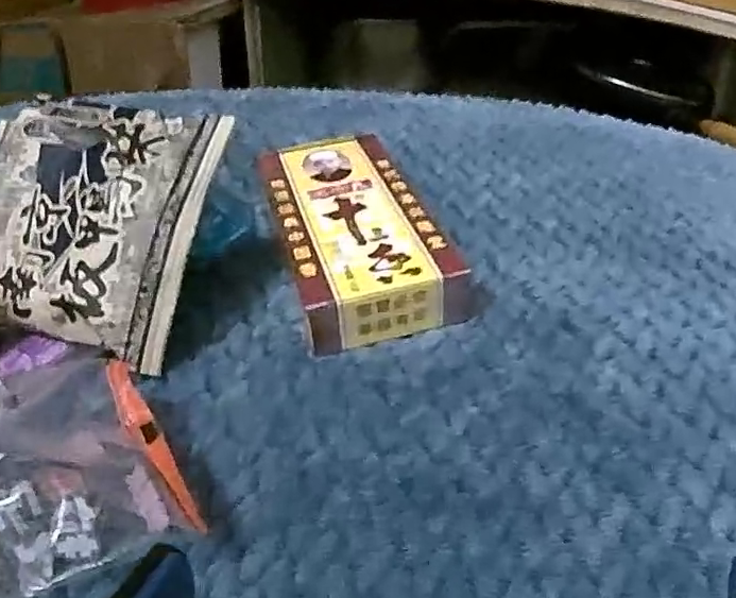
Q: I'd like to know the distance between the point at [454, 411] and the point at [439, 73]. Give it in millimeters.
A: ~737 mm
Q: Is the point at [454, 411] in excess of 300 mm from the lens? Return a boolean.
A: False
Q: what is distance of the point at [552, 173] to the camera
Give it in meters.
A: 0.316 m from the camera.
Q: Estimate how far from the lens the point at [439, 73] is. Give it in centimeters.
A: 84.9 cm.
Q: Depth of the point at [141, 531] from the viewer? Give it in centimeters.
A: The camera is 16.7 cm from the point at [141, 531].
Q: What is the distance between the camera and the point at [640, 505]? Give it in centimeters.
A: About 16.4 cm from the camera.
